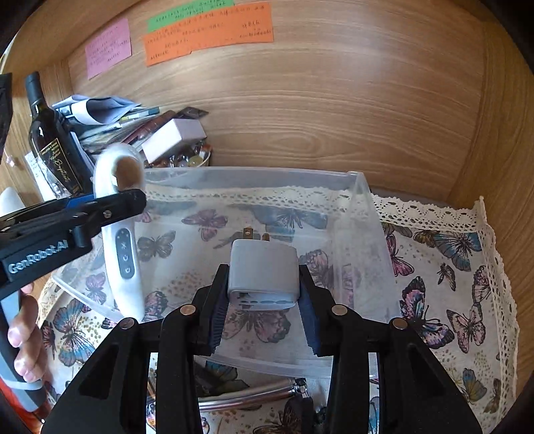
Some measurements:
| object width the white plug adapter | 35mm |
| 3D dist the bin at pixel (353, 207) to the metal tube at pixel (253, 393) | 184mm |
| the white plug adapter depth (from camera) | 95mm |
